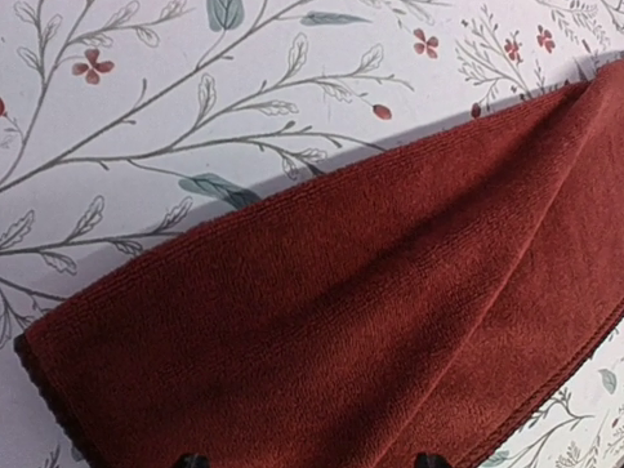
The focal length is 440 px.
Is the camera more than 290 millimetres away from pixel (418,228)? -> no
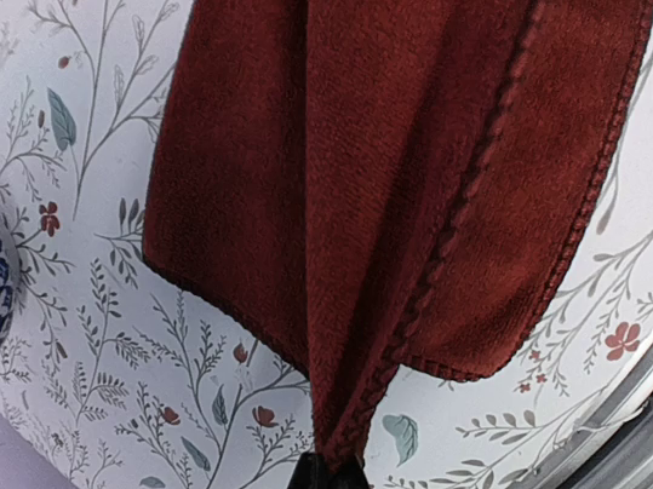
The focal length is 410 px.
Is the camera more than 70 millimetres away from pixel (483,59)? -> yes
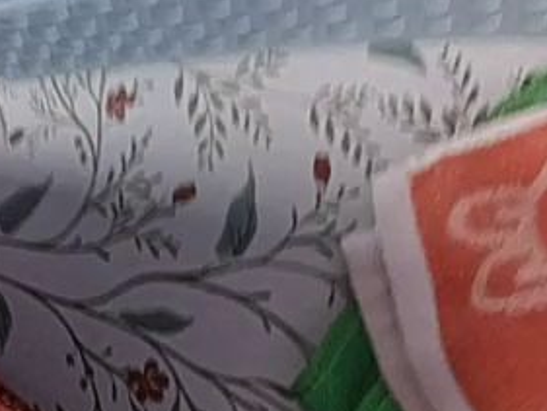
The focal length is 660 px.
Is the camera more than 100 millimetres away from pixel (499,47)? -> yes
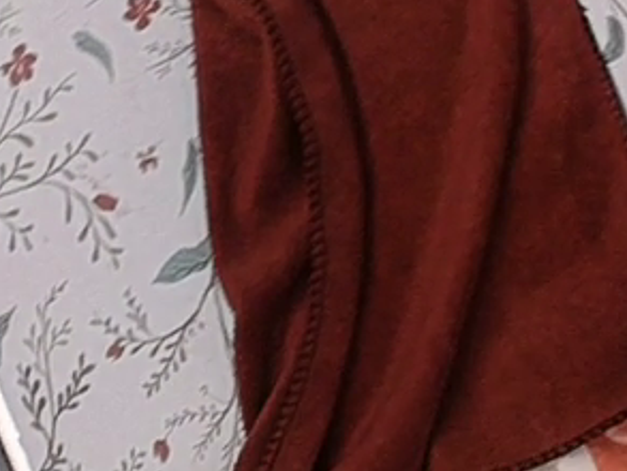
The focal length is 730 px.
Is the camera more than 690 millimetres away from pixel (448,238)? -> no
